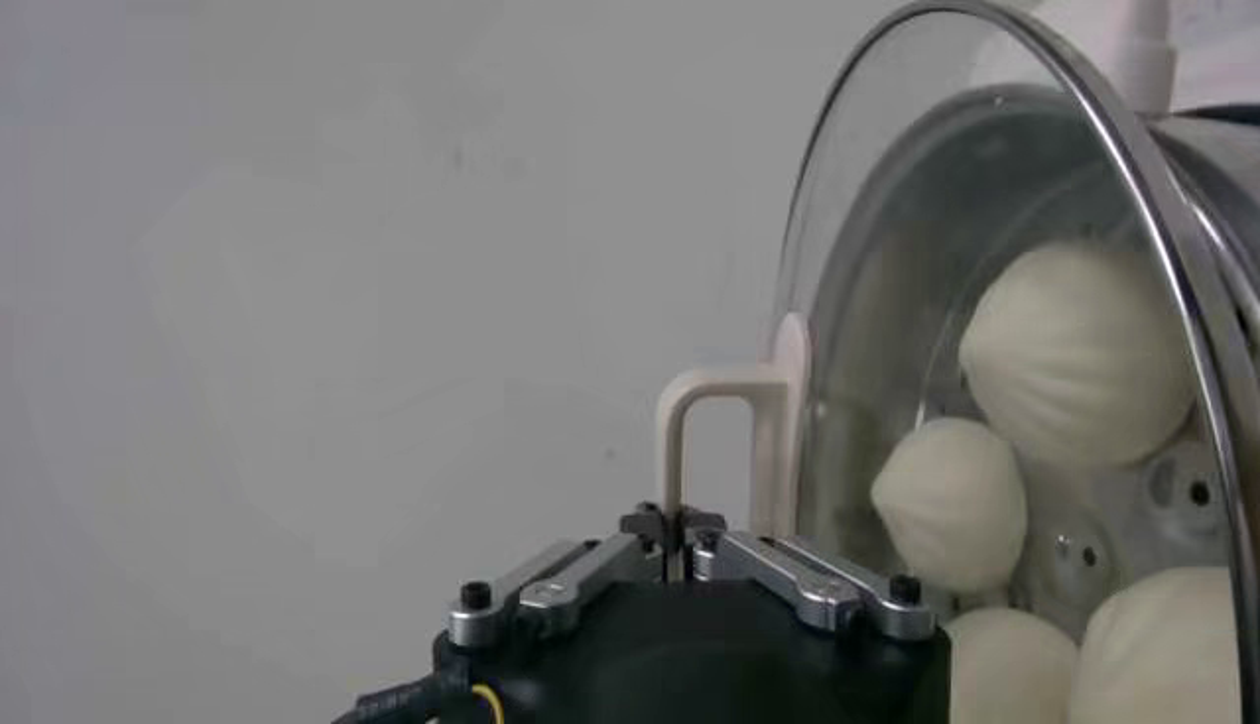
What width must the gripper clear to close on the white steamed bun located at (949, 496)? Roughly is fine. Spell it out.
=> Six centimetres.
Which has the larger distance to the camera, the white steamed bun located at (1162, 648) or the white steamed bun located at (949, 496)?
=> The white steamed bun located at (949, 496).
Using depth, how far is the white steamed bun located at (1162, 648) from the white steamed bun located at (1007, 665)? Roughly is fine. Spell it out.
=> Nine centimetres.
